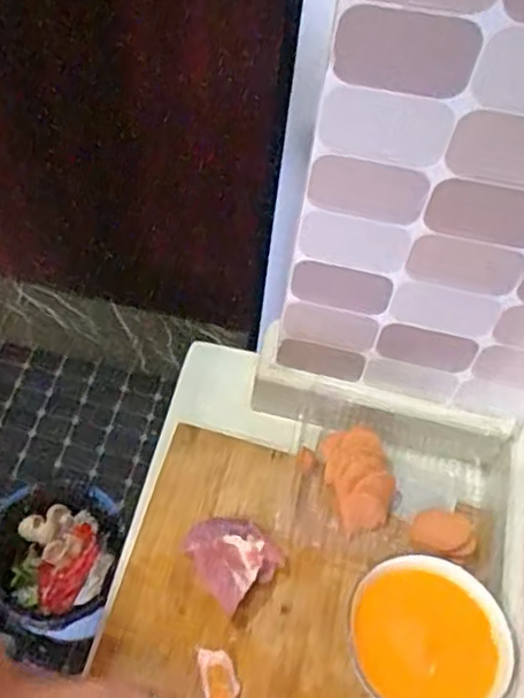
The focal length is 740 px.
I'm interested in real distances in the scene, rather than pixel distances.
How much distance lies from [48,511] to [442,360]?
0.837 metres

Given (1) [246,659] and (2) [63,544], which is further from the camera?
(2) [63,544]

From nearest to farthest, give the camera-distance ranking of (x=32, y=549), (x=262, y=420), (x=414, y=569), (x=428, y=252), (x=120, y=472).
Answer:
(x=428, y=252), (x=414, y=569), (x=262, y=420), (x=32, y=549), (x=120, y=472)

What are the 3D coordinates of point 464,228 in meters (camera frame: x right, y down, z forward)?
(0.130, -0.079, 0.488)

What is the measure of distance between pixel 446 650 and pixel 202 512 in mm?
210

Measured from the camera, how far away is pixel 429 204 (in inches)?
18.76

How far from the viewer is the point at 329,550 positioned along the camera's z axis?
24.13 inches

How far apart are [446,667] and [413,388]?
220 mm

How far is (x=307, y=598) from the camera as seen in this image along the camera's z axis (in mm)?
596

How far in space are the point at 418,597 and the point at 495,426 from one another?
0.174 metres

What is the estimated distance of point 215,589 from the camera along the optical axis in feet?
1.850

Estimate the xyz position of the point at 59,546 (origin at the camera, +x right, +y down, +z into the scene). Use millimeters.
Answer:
(-334, 324, 1199)

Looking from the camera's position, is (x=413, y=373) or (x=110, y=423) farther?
(x=110, y=423)

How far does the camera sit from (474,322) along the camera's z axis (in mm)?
559

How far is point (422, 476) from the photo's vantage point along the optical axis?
67.4cm

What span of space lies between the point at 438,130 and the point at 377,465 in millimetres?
298

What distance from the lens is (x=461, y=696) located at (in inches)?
20.58

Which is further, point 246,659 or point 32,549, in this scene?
point 32,549

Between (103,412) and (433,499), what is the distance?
0.987 metres

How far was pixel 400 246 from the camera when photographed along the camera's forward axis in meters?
0.513

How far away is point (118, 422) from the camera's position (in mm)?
1512

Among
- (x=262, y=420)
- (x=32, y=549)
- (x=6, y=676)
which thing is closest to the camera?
(x=6, y=676)

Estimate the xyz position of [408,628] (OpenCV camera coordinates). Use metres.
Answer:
(0.102, 0.198, 0.550)
